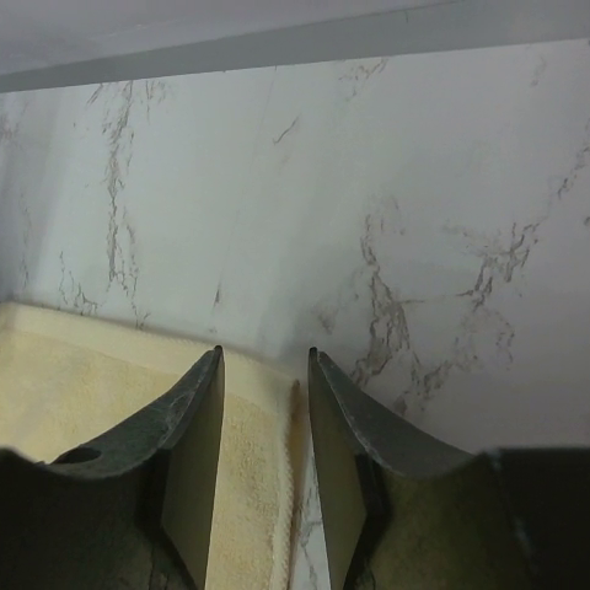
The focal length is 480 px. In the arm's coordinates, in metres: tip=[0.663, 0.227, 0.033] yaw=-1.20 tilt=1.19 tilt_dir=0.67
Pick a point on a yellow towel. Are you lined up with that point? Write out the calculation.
Yellow towel: at (68, 375)
Spot straight below the gripper: (293, 366)
Offset right in the image ~ -0.144 m
Offset up in the image ~ 0.002 m
Image right, in the arm's axes = (cos(yaw), sin(yaw)) = (cos(-1.20), sin(-1.20)) = (0.362, -0.932)
Image up, in the arm's axes = (-sin(yaw), cos(yaw)) = (0.932, 0.362)
Move = offset right * image right + offset up * image up = -0.144 * (0.362, -0.932) + 0.002 * (0.932, 0.362) = (-0.050, 0.135) m
Target = tip + move = (0.663, 0.227) + (-0.050, 0.135) = (0.613, 0.362) m
Distance to move = sqrt((-0.050)**2 + 0.135**2) = 0.144 m
Lined up (within 0.02 m)? 0.144 >= 0.02, so no
